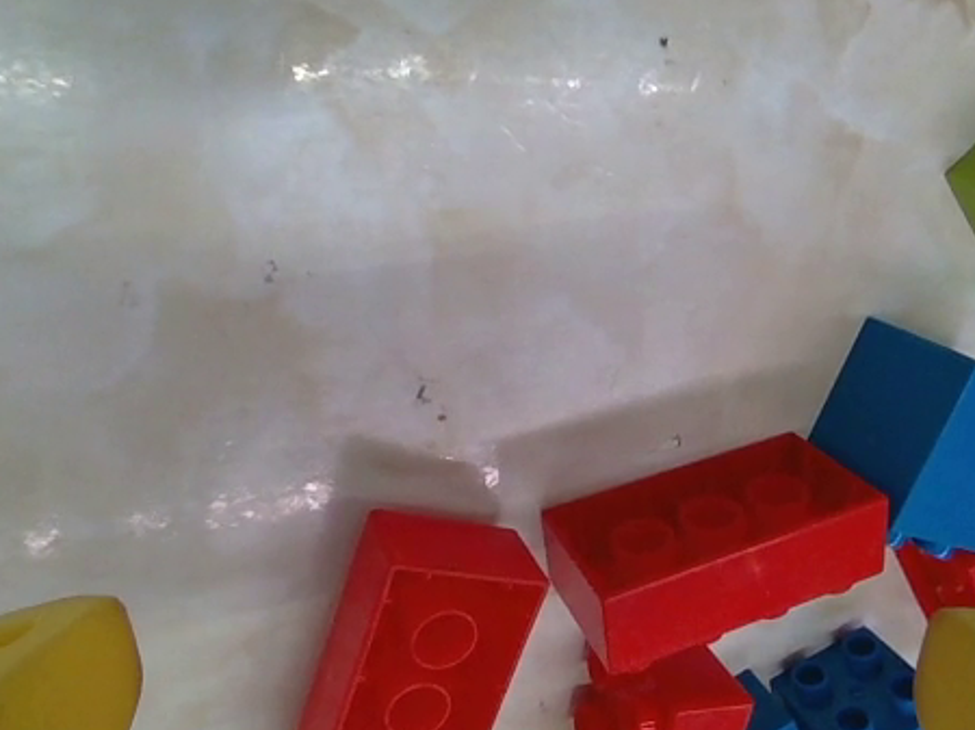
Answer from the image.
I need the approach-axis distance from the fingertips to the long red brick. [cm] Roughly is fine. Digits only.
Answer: 6
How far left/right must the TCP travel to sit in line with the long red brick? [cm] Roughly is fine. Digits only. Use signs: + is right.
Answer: +4
